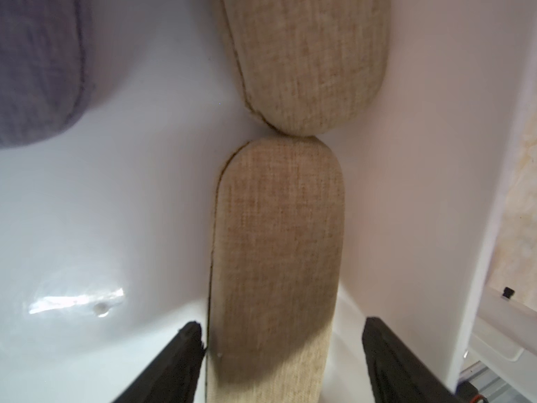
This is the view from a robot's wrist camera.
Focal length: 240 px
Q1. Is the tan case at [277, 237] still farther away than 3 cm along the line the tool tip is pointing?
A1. no

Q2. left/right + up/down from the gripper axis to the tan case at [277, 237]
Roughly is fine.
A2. left 0 cm, then up 4 cm

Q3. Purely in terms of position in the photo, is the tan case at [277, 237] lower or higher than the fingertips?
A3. higher

